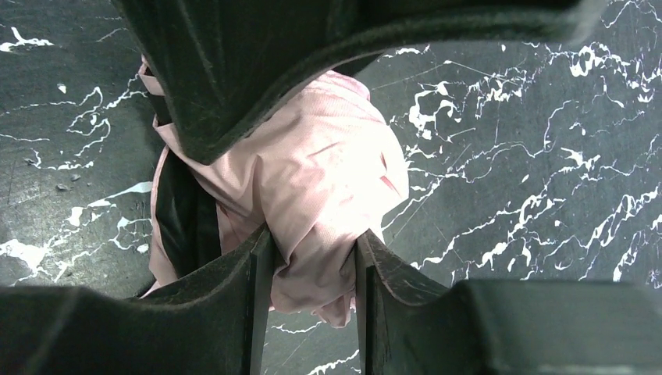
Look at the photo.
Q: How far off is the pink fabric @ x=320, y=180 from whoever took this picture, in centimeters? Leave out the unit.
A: 12.3
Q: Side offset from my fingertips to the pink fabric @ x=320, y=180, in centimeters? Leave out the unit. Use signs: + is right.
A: +0.4
